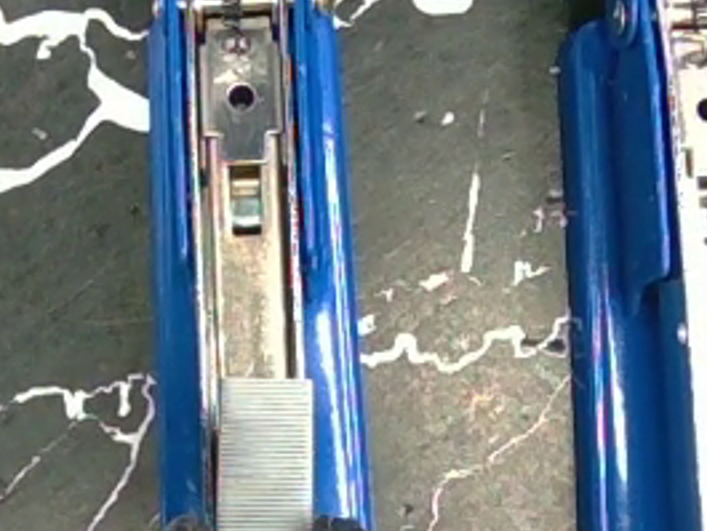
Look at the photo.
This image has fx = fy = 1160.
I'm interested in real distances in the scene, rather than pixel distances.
Question: How far do you reckon the spot at <353, 353> is from the spot at <12, 110>?
Answer: 7.4 cm

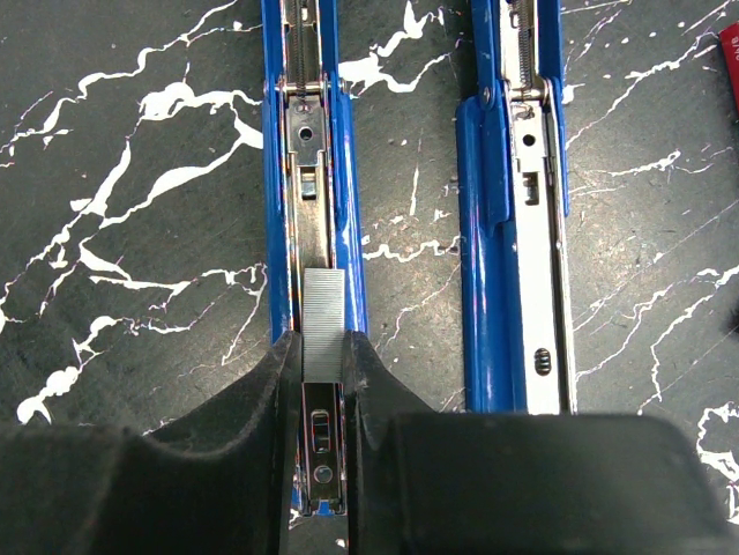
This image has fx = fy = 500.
Question: How far do you reckon the spot at <642, 179> is from the spot at <446, 281>?
Answer: 8.3 cm

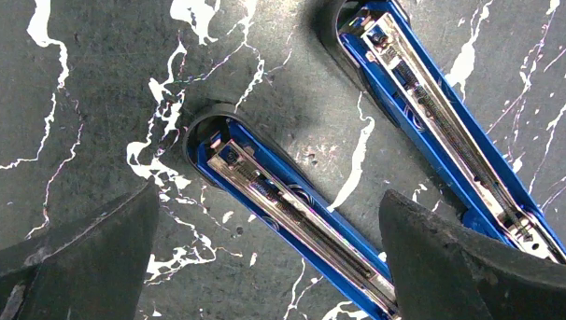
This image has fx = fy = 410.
Question: How far do you reckon the spot at <480, 299> is from the spot at <63, 163>?
Answer: 15.9 cm

